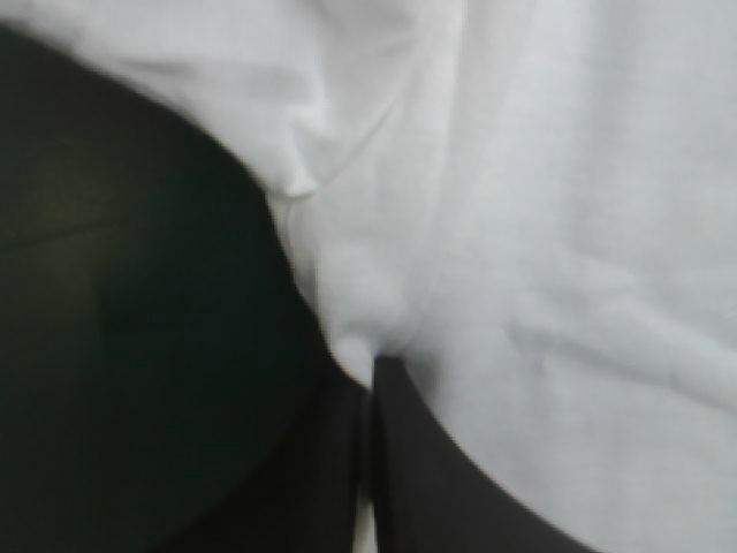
The spot at <654, 517> closer than the spot at <359, 189>? Return a boolean.
False
Let me know whether the T-shirt located at <553, 229> is farther from the camera than 200 millimetres. Return a boolean.
False
What distance separates the spot at <319, 58> from the camera, in mm? Leave out the unit.
108
Depth reading at the spot at <691, 240>, in mm? Leave out the unit.
116
The spot at <138, 53> nearer to the lens than the spot at <134, 515>? Return a boolean.
True
How far away from the viewer does the spot at <403, 166> sit, in mm? Leave out the unit.
112
Measure the straight-line distance from the spot at <654, 517> to the T-shirt located at <553, 229>. (Unit: mm) Leave out the unit.
73
